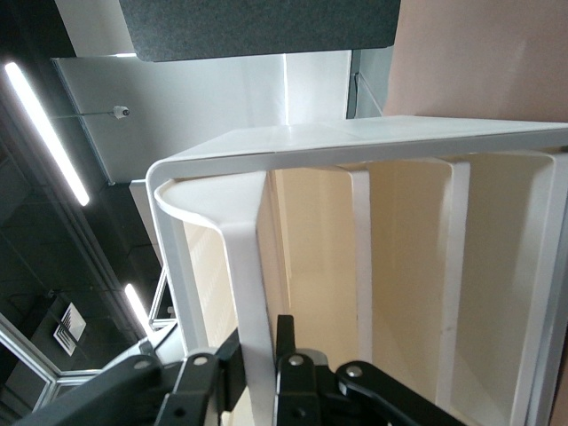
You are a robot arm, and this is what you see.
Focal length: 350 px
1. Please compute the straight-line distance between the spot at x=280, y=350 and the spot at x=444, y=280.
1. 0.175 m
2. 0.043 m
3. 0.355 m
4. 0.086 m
1
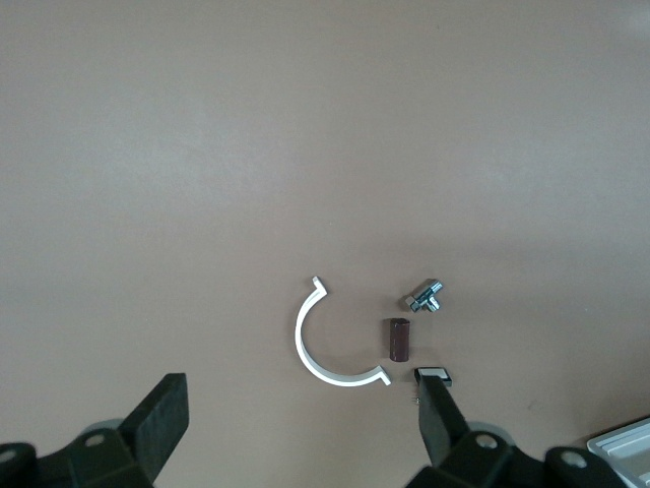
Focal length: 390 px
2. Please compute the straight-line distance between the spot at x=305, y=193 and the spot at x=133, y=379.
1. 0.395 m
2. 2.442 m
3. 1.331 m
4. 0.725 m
1
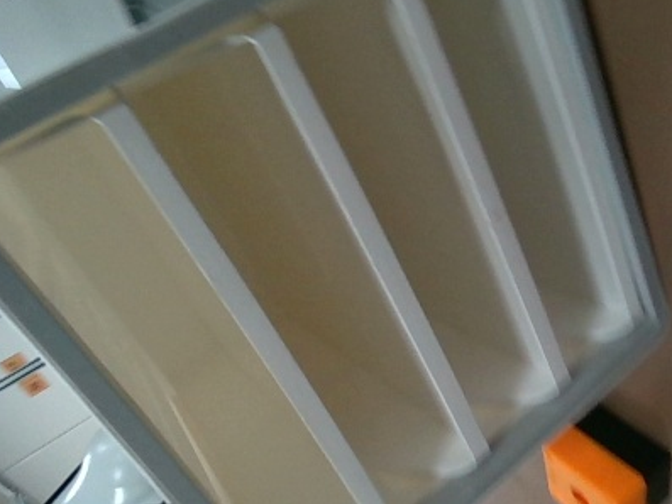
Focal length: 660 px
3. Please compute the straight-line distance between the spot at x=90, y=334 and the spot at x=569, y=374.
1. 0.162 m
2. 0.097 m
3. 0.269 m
3
